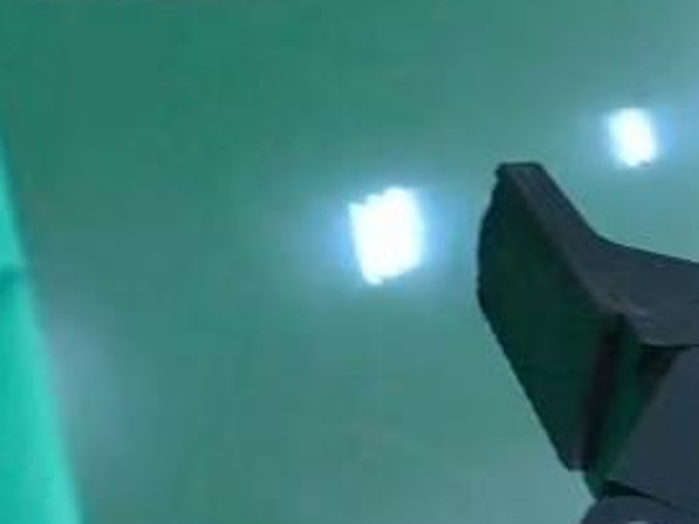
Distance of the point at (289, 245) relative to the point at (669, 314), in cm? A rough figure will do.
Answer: 31 centimeters
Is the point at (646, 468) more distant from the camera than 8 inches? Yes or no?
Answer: no
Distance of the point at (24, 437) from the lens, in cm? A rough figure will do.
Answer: 35 centimeters
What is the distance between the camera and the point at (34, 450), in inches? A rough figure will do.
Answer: 14 inches
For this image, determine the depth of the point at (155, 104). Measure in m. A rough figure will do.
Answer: 0.39 meters
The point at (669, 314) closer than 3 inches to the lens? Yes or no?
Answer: no
